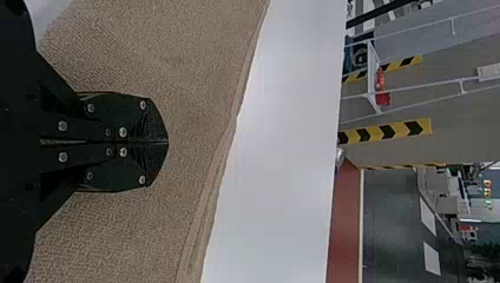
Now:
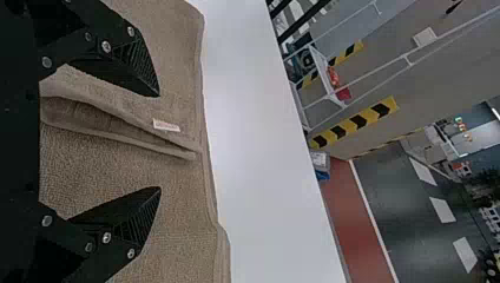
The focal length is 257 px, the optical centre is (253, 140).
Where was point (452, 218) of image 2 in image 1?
[437, 271]
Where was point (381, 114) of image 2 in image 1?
[412, 133]
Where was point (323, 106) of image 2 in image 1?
[359, 104]
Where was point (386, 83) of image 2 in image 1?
[429, 103]
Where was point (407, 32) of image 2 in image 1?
[474, 61]
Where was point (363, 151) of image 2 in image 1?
[378, 165]
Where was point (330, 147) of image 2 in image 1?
[349, 147]
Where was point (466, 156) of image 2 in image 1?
[478, 222]
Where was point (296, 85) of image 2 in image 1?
[342, 78]
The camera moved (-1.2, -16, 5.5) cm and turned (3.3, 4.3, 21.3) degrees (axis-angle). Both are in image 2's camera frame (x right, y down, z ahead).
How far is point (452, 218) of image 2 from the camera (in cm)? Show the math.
Match in image 1: (437, 271)
Lens distortion: small
Corrected for the turn = (437, 271) rotated by (-3.3, -4.3, -21.3) degrees = (449, 211)
Shift in y = 211 - 218 = -7 px, too small to triangulate
Depth by eye ~ 651.1 cm
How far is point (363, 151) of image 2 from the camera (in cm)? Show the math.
Match in image 1: (378, 165)
Lens distortion: small
Corrected for the turn = (378, 165) rotated by (-3.3, -4.3, -21.3) degrees = (359, 136)
Shift in y = 136 - 151 = -15 px
Pixels from centre = 136 - 140 = -4 px
Depth = (focal length * move down - pixels from centre * move ahead) / shift = (257 * (-16) - (-4) * 5.5) / (-15) = (-4112 - (-22)) / (-15) = -4090 / (-15) = 272.7 cm
